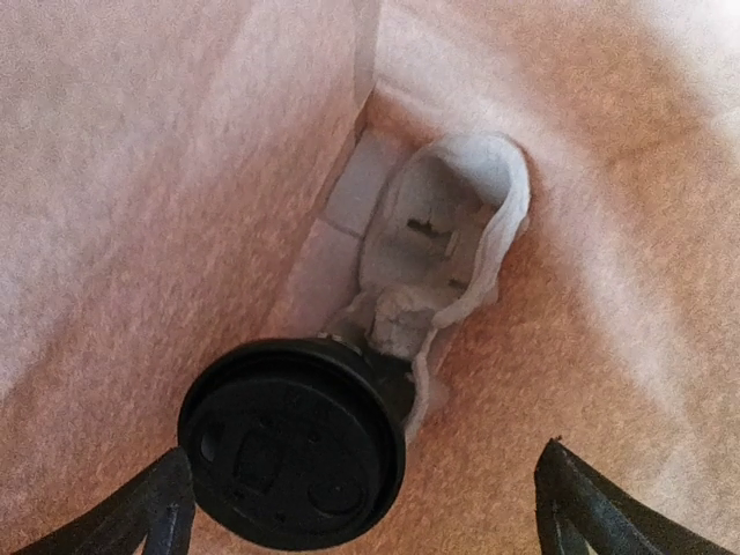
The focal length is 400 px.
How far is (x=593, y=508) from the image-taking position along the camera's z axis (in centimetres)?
6.4

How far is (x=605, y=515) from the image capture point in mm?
60

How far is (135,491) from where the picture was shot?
2.69 inches

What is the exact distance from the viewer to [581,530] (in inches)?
2.67

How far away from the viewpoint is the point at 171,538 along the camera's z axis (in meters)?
0.078

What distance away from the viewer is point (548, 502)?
0.276 ft

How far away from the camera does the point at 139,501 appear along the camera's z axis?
2.63 inches

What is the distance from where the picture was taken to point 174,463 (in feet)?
0.278

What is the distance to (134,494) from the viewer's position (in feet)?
0.221
